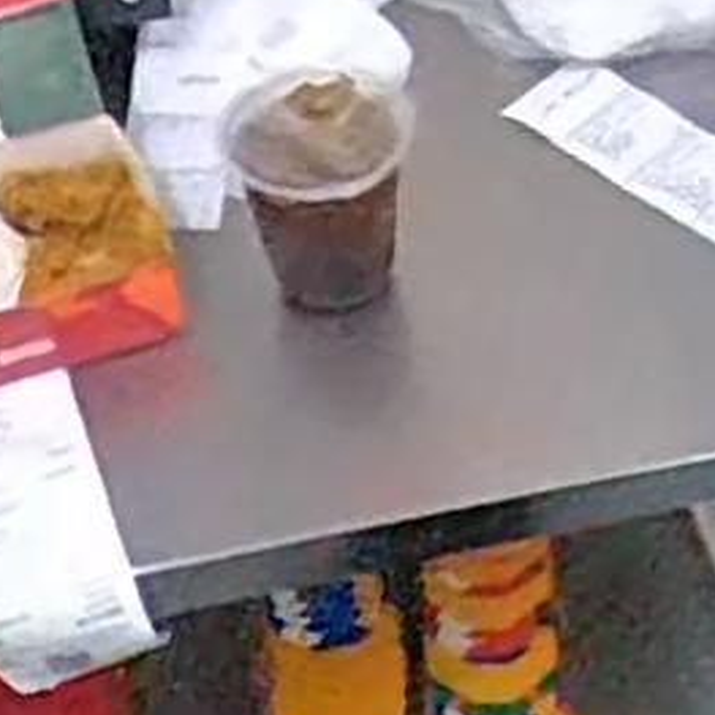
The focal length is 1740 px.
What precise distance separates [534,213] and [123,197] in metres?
0.200

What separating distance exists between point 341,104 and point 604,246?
0.503 ft

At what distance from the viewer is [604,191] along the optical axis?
0.861 meters

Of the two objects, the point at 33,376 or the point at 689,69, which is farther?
the point at 689,69

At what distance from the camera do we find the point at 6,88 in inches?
32.35

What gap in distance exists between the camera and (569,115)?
0.886 meters

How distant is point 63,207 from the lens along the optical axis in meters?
0.834

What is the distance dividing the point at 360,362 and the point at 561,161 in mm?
151

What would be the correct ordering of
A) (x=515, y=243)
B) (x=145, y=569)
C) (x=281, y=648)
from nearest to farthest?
(x=145, y=569) < (x=515, y=243) < (x=281, y=648)

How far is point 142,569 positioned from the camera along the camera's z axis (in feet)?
2.442

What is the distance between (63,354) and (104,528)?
92 mm

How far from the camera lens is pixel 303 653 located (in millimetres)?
1245

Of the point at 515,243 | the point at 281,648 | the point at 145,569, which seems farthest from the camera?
the point at 281,648

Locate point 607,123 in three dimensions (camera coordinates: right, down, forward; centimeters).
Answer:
(12.7, -11.9, 87.7)

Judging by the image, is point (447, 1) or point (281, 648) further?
point (281, 648)

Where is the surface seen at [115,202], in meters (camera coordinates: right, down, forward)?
(-0.116, -0.074, 0.836)

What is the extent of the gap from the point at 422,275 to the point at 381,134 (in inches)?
3.52

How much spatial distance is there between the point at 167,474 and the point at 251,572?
0.186ft

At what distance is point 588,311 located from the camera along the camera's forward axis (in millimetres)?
827

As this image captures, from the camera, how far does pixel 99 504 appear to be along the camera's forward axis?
2.478 feet

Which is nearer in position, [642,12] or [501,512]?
[501,512]

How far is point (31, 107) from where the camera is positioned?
0.825 meters

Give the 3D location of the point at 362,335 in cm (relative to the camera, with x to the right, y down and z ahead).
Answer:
(0.3, -1.0, 82.5)
